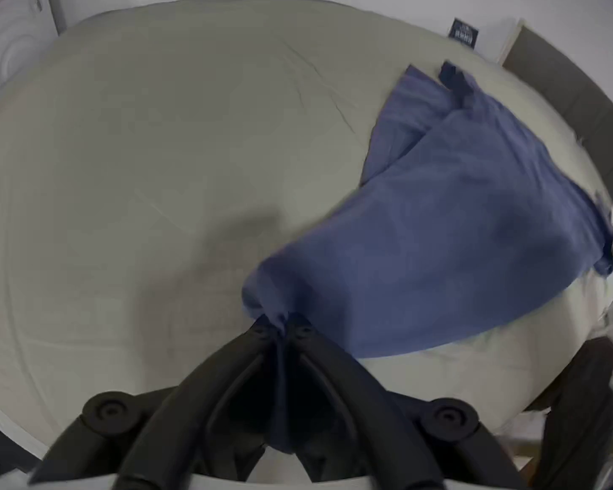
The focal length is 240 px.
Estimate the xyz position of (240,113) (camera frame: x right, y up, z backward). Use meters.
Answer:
(-0.059, 0.118, -0.189)

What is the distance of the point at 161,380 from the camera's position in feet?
0.37

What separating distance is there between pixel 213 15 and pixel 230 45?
0.835 feet

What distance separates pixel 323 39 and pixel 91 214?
436mm

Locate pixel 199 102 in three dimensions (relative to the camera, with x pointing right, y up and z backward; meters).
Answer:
(-0.103, 0.137, -0.188)

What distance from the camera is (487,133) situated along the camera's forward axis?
24.6 cm

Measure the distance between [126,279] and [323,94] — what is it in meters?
0.25

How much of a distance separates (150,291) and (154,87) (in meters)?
0.23

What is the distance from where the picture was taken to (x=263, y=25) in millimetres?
322

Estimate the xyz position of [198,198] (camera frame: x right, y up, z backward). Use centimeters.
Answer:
(-7.4, 3.1, -15.1)

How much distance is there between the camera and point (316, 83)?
232 millimetres

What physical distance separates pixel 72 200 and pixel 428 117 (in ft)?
1.18

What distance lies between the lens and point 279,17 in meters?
0.37

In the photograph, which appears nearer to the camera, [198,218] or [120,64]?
[198,218]

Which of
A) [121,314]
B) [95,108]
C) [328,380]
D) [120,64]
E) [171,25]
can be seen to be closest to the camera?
[328,380]

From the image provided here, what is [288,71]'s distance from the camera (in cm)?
23.6

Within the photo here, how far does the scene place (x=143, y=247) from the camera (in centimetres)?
13.4

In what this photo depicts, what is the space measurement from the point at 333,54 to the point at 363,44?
122mm

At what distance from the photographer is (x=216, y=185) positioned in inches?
6.16

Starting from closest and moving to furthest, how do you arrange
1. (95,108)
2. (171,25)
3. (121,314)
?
(121,314)
(95,108)
(171,25)

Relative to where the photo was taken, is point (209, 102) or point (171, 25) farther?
point (171, 25)

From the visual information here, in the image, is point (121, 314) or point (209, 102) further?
point (209, 102)

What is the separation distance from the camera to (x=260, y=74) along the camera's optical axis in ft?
0.74
